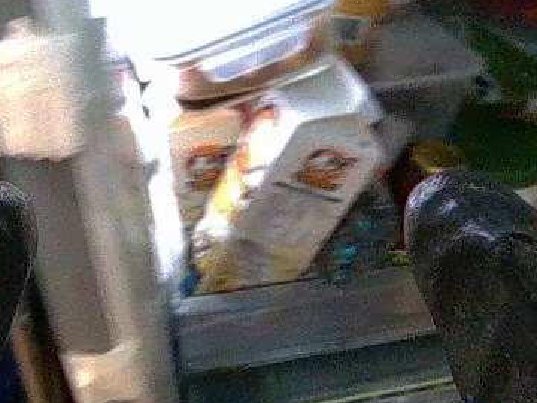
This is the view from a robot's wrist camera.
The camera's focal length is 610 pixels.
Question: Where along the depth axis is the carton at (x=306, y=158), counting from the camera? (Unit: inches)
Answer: The carton at (x=306, y=158) sits about 15.7 in away.

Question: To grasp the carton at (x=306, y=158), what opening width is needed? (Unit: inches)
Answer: About 3.5 in across.

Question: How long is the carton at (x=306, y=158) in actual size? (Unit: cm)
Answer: 17.6 cm or so.

